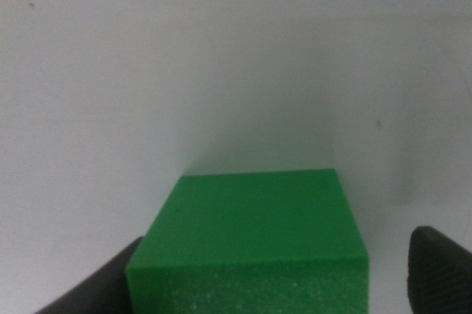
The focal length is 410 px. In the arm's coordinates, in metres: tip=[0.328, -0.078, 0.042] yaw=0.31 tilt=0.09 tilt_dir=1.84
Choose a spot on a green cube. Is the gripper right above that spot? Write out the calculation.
Green cube: at (256, 241)
Going straight down, the gripper lands at: (289, 232)
Offset right in the image ~ -0.009 m
Offset up in the image ~ 0.019 m (measured parallel to the ground, though from here the point appears below the landing spot)
Image right, in the arm's axes = (cos(yaw), sin(yaw)) = (cos(0.31), sin(0.31)) = (0.952, 0.305)
Image up, in the arm's axes = (-sin(yaw), cos(yaw)) = (-0.305, 0.952)
Move = offset right * image right + offset up * image up = -0.009 * (0.952, 0.305) + 0.019 * (-0.305, 0.952) = (-0.014, 0.015) m
New position = tip + move = (0.328, -0.078) + (-0.014, 0.015) = (0.314, -0.063) m
Distance to move = sqrt((-0.014)**2 + 0.015**2) = 0.021 m
Lined up (within 0.02 m)? 0.021 >= 0.02, so no
